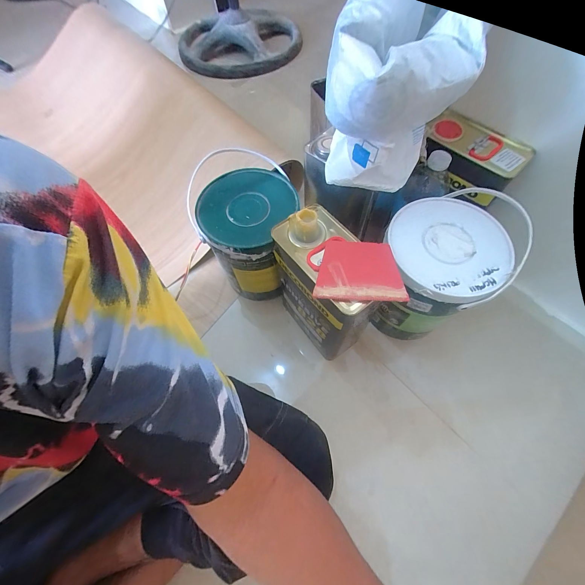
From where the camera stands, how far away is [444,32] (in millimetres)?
282

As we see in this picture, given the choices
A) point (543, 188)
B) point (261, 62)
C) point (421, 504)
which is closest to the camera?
point (421, 504)

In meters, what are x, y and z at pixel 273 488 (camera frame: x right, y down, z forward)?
(-0.016, 0.162, 0.226)

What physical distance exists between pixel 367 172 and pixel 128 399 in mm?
345

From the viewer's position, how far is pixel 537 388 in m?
0.51

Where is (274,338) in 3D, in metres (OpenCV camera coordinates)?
(-0.037, 0.095, 0.565)

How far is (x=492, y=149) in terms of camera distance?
443 millimetres

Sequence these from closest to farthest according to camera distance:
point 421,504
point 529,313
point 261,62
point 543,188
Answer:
point 421,504 → point 543,188 → point 529,313 → point 261,62

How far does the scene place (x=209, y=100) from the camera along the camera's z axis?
781mm

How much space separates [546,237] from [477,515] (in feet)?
1.70

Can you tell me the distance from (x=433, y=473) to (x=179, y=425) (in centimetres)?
47.1

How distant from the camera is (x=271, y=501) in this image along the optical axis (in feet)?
0.72

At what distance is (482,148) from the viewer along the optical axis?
441 mm

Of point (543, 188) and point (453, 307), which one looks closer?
point (453, 307)

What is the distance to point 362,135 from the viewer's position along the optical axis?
322 millimetres

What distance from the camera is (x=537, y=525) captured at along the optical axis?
0.41 meters

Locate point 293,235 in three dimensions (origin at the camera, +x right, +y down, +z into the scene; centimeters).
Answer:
(0.1, -7.8, 37.6)

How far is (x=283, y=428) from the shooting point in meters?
0.31

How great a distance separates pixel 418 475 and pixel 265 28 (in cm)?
149.9

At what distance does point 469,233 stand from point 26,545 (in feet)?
2.12

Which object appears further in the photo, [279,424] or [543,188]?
[543,188]

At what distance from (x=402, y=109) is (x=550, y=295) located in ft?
1.86

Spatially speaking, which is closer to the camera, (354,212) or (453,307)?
(453,307)
